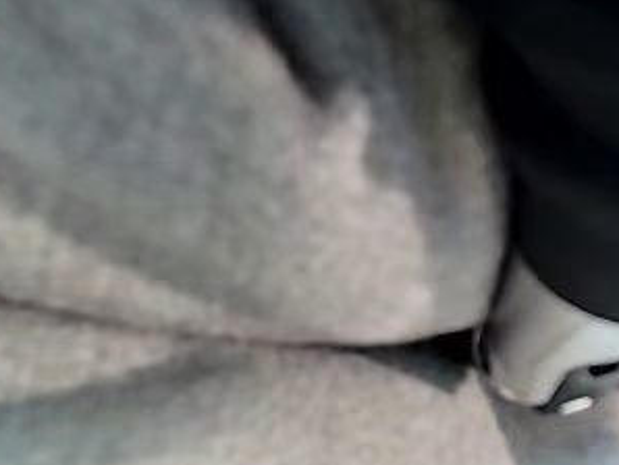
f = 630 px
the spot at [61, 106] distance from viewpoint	0.10 m
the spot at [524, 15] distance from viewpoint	0.06 m
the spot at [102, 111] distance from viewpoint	0.10 m
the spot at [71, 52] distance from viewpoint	0.10 m
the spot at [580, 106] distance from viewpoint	0.06 m
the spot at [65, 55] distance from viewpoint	0.10 m
